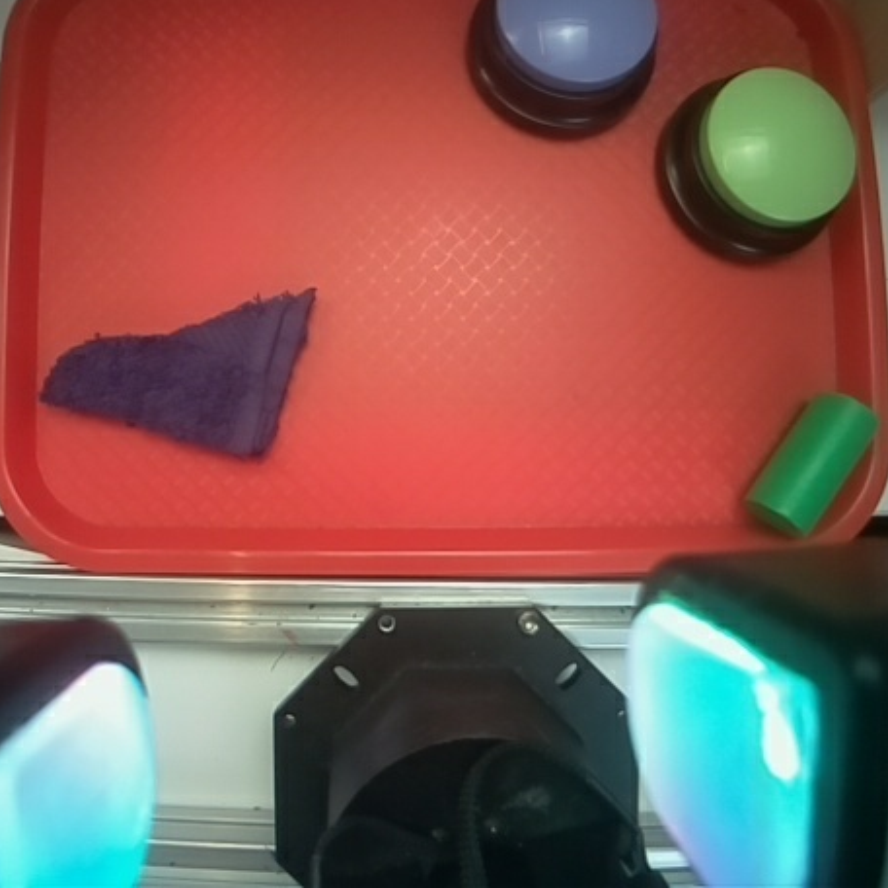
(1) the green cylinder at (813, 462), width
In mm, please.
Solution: About 34mm, judging by the image.
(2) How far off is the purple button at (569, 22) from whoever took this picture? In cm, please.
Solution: Maybe 26.9cm.
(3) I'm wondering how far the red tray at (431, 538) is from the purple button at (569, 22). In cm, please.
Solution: Around 23.3cm, point to point.
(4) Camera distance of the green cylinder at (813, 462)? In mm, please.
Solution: Looks like 276mm.
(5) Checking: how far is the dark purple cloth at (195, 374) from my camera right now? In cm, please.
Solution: I'd say 28.1cm.
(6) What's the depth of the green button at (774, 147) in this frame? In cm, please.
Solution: Estimated at 27.3cm.
